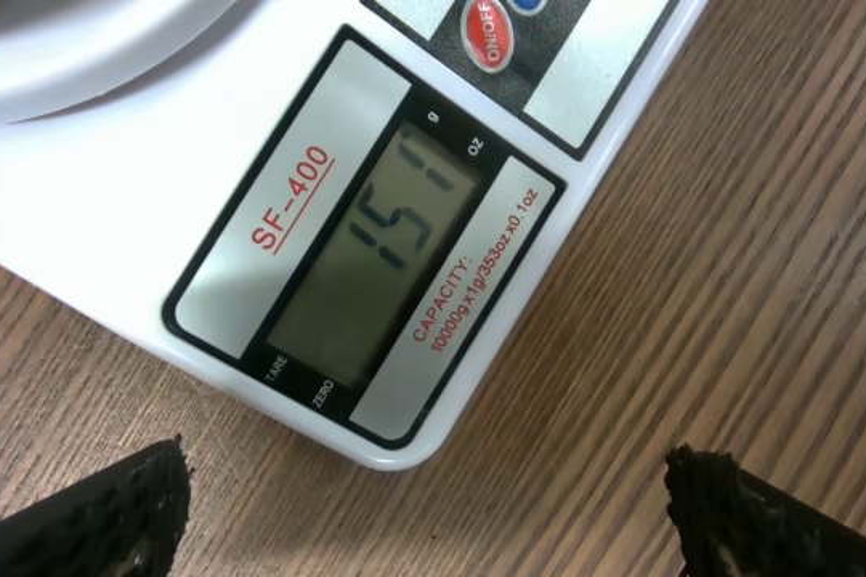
(1) Right or left: which way to slide the gripper toward the scale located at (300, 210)?
Solution: Left.
(2) Work out how much the end effector should move sideways and vertically to point at the display. Answer in metres.
Solution: Left 0.009 meters, up 0.037 meters.
(3) What is the projected distance from the fingertips to the scale along the approach direction? Answer in metres.
Solution: 0.026 meters.
(4) Given the wrist camera frame, should the end effector be moved up or down to point directly at the scale?
Solution: Up.
(5) Suppose you drive the end effector forward by 0.01 meters. Would you still come up short of the display? Yes or no?
Solution: Yes.
